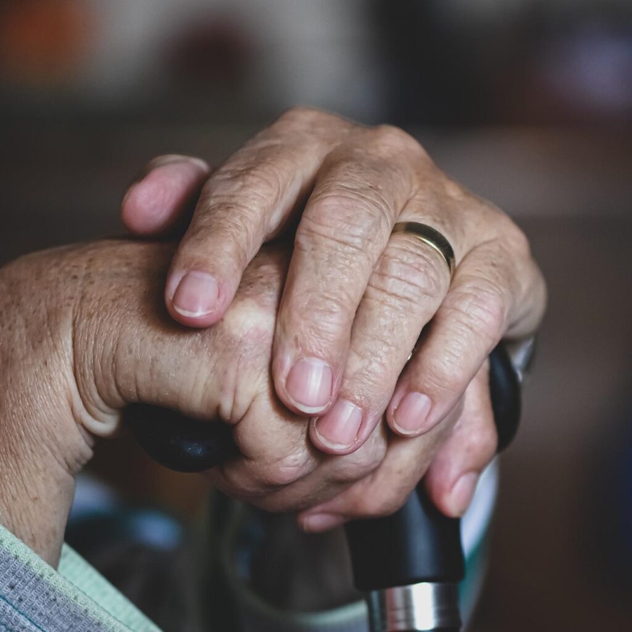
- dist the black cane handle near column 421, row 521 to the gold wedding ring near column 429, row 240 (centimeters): 7.4
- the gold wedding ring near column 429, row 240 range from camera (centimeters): 30.3
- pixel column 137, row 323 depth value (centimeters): 28.2
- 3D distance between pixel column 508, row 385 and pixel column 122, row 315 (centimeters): 11.1
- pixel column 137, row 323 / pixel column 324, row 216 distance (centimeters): 5.1
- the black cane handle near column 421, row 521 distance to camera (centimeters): 31.3
